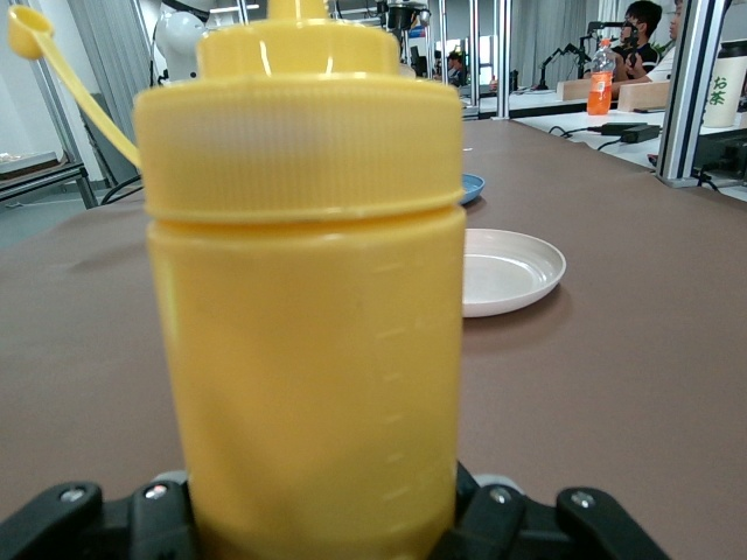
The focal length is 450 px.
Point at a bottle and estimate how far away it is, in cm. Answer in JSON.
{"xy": [311, 305], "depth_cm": 7.0}
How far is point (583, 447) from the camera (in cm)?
26.3
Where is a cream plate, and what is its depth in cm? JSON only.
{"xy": [515, 270], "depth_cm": 47.8}
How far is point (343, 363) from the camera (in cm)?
7.4
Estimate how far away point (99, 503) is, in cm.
10.0
